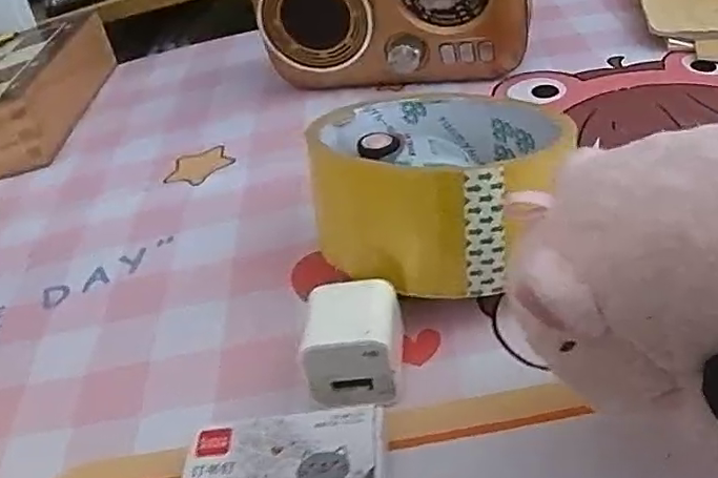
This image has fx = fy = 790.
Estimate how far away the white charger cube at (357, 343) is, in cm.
22.5
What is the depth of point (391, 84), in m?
0.396
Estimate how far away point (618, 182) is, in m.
0.150
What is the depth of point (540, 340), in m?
0.171
